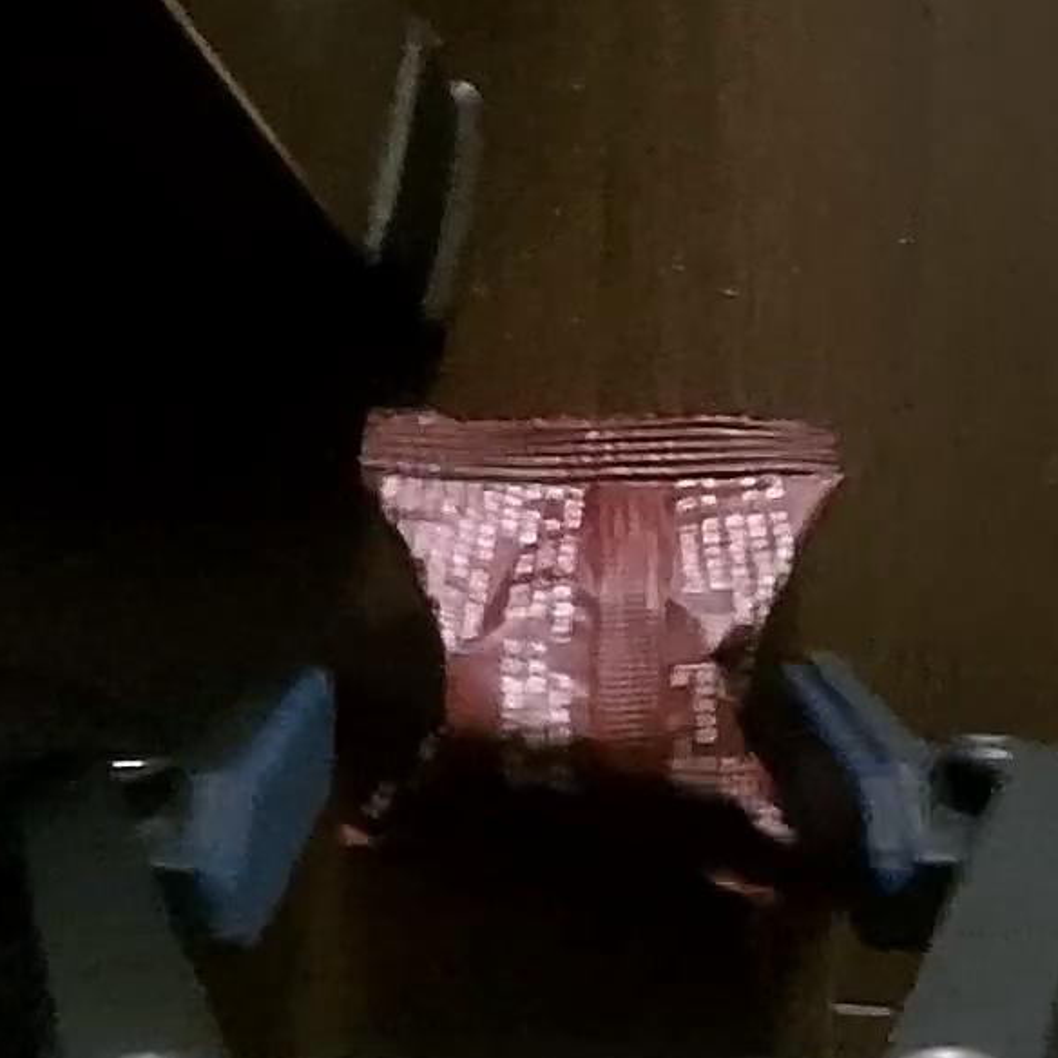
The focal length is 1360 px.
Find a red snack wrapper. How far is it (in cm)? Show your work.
Location: (605, 567)
Endpoints: (556, 785), (606, 419)
Span in the image = sqrt((606 - 556)^2 + (785 - 419)^2) = 369 px
Physical span ≈ 3.8 cm
Distance = focal length * physical span / span in the image = 1360 * 3.8 / 369 = 14.0 cm
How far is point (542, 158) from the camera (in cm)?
17.6
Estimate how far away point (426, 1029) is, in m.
0.157
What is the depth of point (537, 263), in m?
0.173
